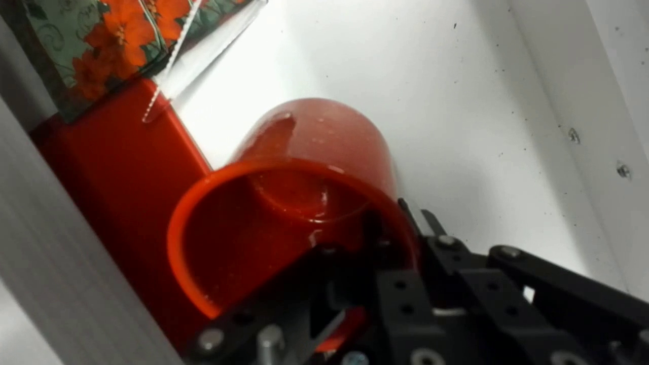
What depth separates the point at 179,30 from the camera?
0.875 ft

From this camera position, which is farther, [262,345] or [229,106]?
[229,106]

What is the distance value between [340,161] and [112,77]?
258 millimetres

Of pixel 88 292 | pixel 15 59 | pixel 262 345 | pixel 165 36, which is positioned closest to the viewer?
pixel 262 345

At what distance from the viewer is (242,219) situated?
17.5cm

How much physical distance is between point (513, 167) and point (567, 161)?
0.029m

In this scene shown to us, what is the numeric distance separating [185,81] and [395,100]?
16.0 cm

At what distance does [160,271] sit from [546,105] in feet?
1.084

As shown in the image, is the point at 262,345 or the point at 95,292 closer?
the point at 262,345

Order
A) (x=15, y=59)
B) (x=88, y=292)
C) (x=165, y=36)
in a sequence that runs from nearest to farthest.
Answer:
(x=88, y=292) < (x=165, y=36) < (x=15, y=59)

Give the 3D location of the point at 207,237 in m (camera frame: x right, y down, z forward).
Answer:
(-0.047, 0.021, 0.148)

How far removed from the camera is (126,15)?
10.76 inches

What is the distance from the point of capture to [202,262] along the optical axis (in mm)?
143

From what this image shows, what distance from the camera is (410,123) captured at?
0.804ft

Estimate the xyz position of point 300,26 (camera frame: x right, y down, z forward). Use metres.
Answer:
(-0.017, -0.104, 0.246)

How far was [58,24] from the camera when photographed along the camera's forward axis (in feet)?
0.954

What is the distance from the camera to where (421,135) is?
0.245 m

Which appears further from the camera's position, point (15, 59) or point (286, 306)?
point (15, 59)

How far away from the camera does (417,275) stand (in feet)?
0.340

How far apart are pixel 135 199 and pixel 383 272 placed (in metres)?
0.283

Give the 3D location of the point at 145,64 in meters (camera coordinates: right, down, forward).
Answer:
(-0.136, -0.090, 0.280)

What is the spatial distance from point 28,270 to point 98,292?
0.026 m

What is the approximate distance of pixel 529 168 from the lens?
0.233 m
